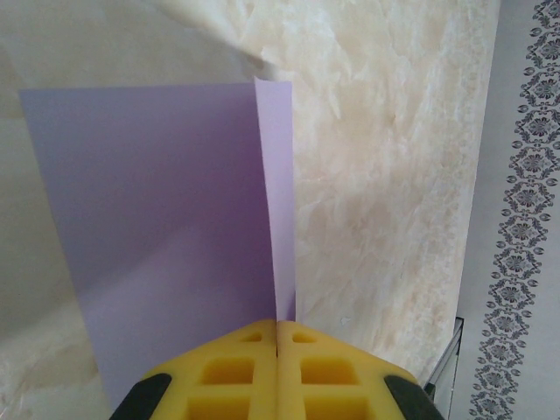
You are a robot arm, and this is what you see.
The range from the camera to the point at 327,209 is 20.5 centimeters.
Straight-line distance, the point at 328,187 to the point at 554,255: 58.0 centimeters.
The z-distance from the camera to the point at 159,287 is 12.1 centimeters.
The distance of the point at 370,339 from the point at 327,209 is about 15.0 centimeters.
